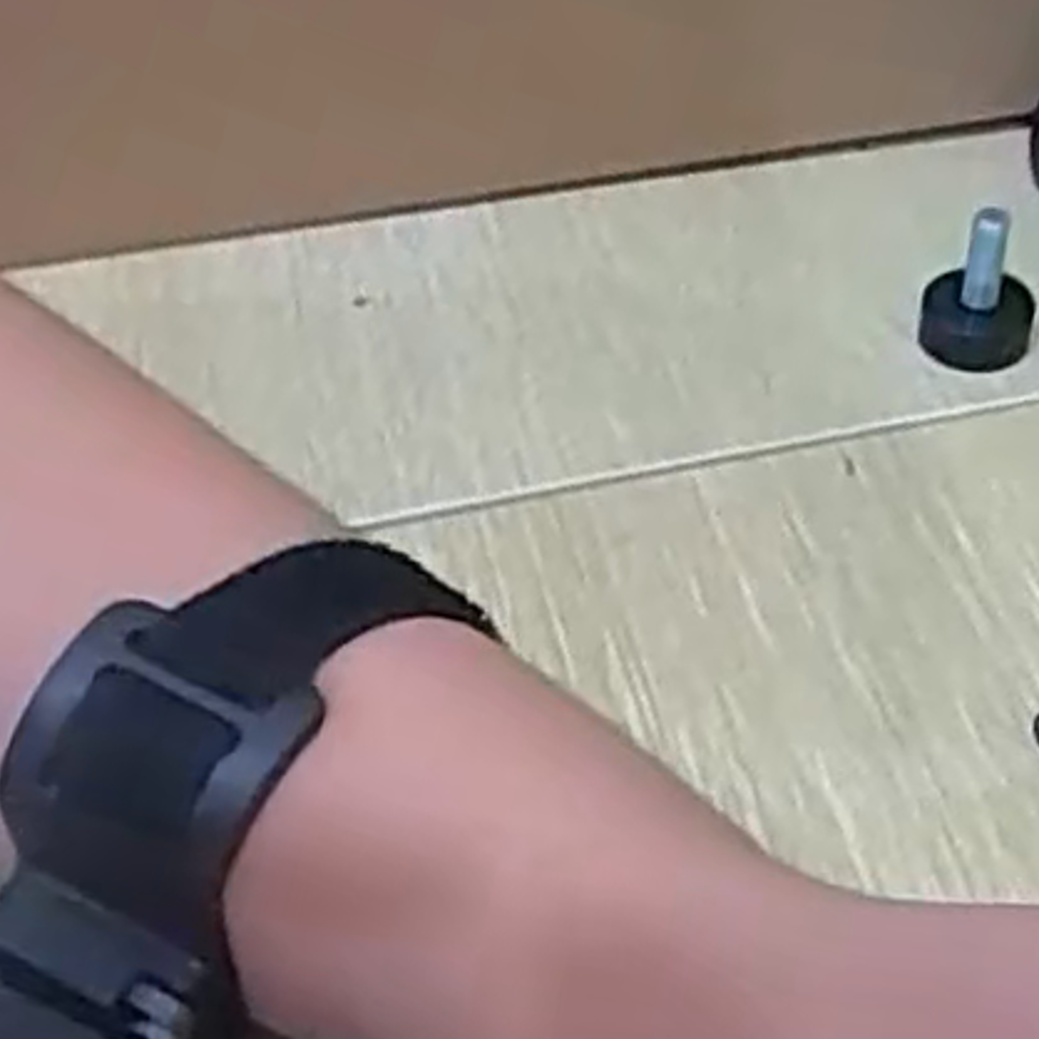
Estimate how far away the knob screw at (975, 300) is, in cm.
37.7
